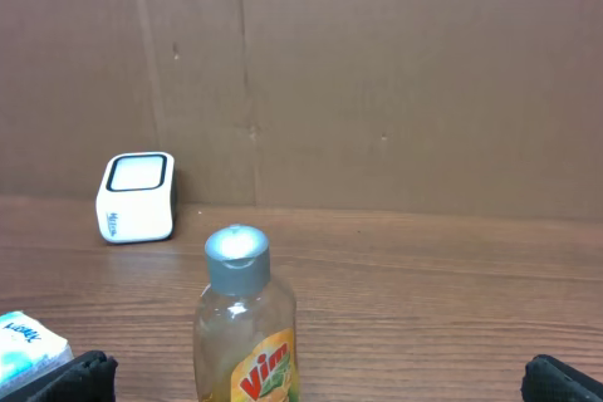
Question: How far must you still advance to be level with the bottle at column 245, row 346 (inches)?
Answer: About 3.5 in.

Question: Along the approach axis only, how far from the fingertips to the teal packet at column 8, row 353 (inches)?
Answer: About 3.2 in.

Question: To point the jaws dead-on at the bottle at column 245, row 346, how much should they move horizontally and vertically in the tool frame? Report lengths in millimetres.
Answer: Left 43 mm, down 71 mm.

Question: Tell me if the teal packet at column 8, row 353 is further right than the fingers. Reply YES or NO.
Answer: NO.

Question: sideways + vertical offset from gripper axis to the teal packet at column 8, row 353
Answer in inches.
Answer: Left 6.3 in, down 2.8 in.

